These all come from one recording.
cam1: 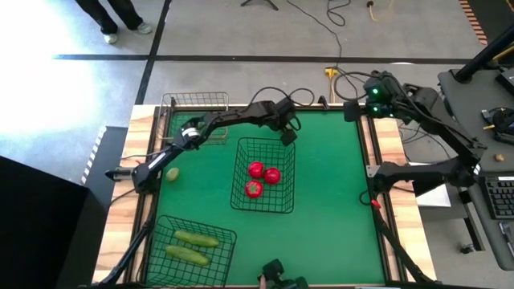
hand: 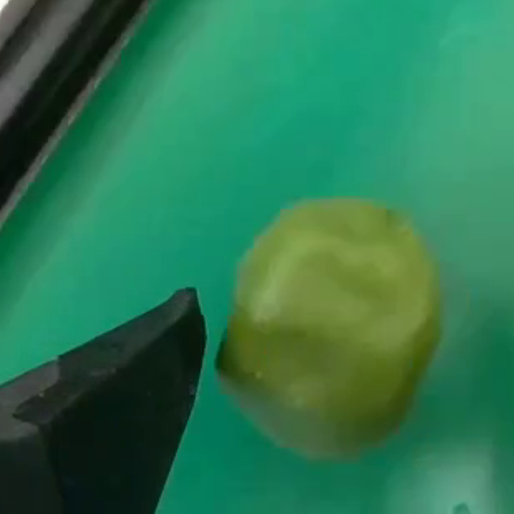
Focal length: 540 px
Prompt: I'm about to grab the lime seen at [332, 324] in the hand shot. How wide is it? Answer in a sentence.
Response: I'd say 4.2 cm.

